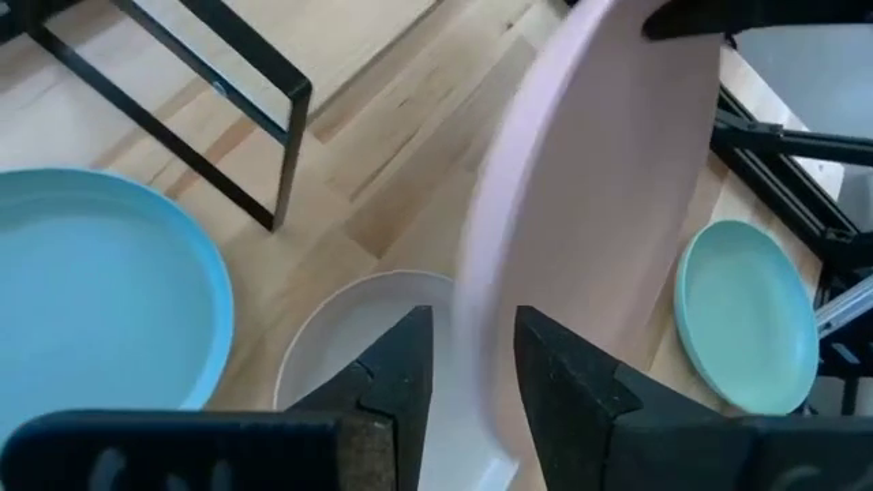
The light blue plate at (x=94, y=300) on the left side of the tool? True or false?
true
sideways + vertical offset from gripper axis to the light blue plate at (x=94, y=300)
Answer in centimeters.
Go 22.1 centimetres left and 6.5 centimetres down.
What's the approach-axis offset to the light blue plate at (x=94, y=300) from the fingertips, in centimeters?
Around 14.3 centimetres forward.
